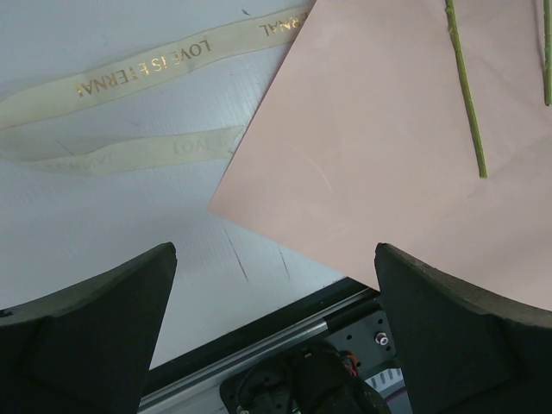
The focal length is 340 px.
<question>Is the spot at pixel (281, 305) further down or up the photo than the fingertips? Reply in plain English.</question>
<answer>The spot at pixel (281, 305) is further down in the photo.</answer>
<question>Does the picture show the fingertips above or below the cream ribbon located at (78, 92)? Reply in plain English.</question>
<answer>In the picture, the fingertips are below the cream ribbon located at (78, 92).</answer>
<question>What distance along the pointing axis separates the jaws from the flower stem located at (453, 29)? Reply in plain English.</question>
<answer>Only counting the approach direction, the flower stem located at (453, 29) is forward of the fingertip plane by 0.26 meters.</answer>
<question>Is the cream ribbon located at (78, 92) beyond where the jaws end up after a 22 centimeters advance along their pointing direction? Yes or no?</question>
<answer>no</answer>
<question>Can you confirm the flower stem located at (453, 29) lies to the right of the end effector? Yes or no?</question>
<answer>yes</answer>
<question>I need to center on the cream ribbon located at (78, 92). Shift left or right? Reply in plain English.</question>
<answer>To bring the tool in line with the cream ribbon located at (78, 92), nudge it left.</answer>
